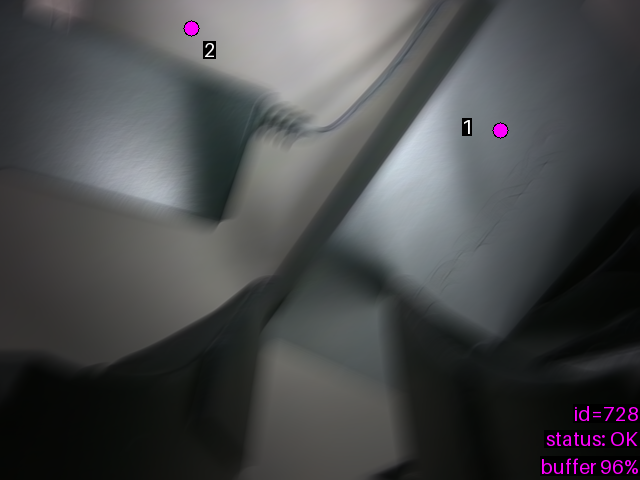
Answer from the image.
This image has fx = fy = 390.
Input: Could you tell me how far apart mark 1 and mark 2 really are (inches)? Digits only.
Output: 4.3
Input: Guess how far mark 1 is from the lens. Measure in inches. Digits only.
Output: 5.4
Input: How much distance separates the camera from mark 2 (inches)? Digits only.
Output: 4.9
